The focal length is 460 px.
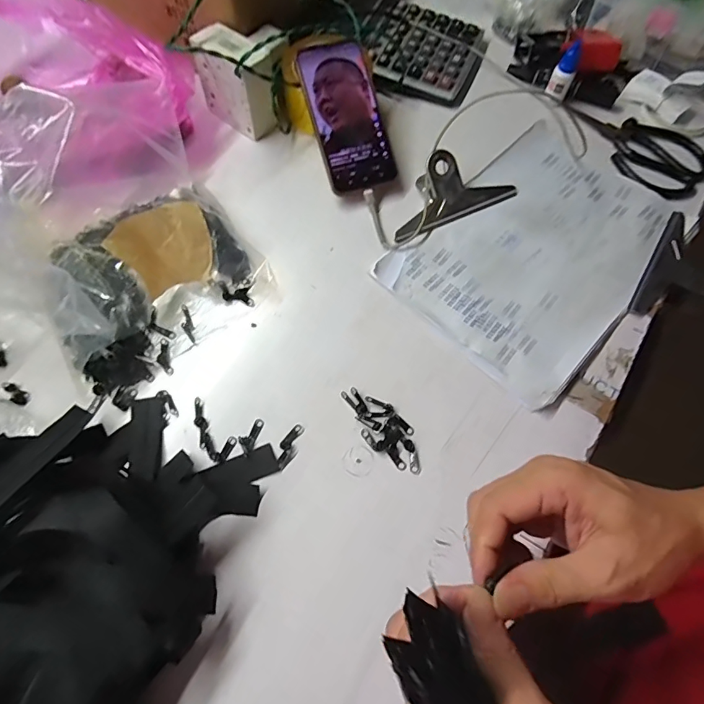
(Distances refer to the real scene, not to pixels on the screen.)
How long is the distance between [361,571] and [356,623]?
35mm

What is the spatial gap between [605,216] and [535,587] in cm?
42.0

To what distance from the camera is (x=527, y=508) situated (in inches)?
9.76

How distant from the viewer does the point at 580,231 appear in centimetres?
49.2

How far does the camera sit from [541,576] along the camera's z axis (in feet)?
0.779

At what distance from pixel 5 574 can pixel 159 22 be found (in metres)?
0.613

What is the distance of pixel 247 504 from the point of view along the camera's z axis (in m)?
0.370

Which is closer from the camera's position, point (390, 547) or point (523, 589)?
point (523, 589)

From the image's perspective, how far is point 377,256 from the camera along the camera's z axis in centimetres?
47.6

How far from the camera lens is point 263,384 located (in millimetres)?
419

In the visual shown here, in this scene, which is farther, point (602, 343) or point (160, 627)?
point (602, 343)

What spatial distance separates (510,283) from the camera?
45.7cm

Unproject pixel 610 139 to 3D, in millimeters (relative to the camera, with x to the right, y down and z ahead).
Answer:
(309, -255, 551)

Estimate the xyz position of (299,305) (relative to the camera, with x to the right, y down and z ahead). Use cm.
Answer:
(-5.2, -4.6, 45.9)

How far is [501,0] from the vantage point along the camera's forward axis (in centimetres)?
62.1

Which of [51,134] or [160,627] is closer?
[160,627]

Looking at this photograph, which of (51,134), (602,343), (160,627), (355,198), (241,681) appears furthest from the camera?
(355,198)

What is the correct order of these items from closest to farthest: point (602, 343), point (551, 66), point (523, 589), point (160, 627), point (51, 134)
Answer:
point (523, 589) → point (160, 627) → point (51, 134) → point (602, 343) → point (551, 66)

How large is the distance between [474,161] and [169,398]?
1.575 feet

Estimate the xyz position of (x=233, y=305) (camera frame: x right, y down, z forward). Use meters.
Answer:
(-0.118, -0.046, 0.457)

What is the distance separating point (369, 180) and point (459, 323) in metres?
0.191

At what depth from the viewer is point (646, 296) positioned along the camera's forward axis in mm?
460

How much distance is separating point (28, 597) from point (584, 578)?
336 millimetres
